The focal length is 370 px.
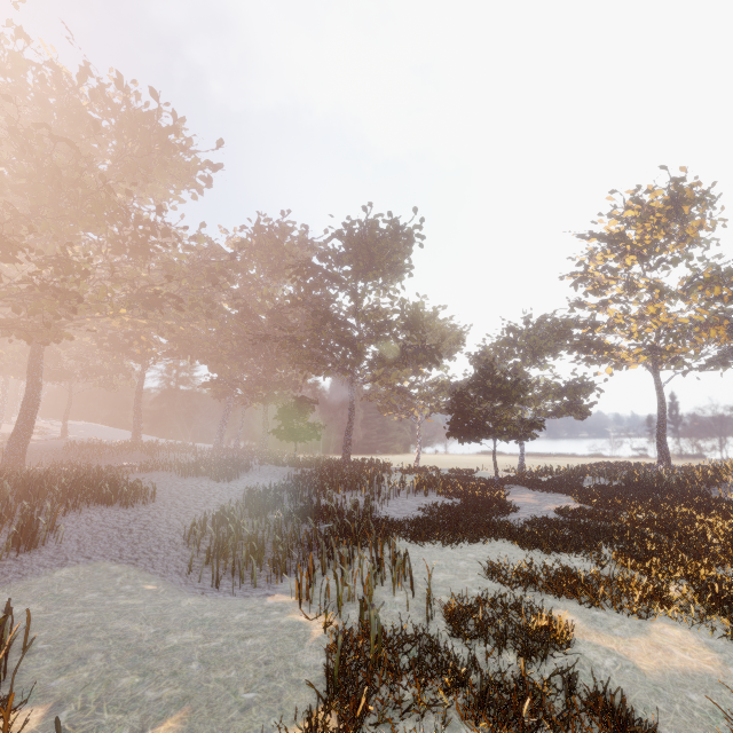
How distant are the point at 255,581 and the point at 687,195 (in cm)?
5106

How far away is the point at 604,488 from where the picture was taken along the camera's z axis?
26.3m

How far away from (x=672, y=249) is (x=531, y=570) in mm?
45528

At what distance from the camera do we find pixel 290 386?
58.4 m

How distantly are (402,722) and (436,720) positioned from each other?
1.76 feet

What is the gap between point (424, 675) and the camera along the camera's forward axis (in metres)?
6.58

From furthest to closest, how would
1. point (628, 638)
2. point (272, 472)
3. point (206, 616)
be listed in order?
point (272, 472), point (206, 616), point (628, 638)

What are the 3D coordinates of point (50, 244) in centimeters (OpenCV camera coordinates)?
(-2217, -857, 2575)

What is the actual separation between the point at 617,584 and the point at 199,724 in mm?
10764

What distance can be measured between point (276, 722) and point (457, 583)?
6489 mm

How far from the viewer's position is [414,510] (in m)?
19.9

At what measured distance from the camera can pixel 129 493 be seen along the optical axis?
2016 centimetres

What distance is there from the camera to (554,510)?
19531mm

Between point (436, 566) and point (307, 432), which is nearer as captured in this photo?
point (436, 566)

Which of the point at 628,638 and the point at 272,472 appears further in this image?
the point at 272,472

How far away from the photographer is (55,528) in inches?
608

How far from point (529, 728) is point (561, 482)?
27109 mm

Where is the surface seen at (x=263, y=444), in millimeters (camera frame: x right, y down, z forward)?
(-16126, 12342, 57656)

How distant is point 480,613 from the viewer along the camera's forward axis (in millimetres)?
8273

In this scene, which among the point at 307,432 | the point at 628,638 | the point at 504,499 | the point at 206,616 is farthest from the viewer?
the point at 307,432

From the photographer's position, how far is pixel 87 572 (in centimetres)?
1202

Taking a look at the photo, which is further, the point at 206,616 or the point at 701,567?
the point at 701,567

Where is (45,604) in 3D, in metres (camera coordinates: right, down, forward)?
(-8.55, 6.32, 9.75)
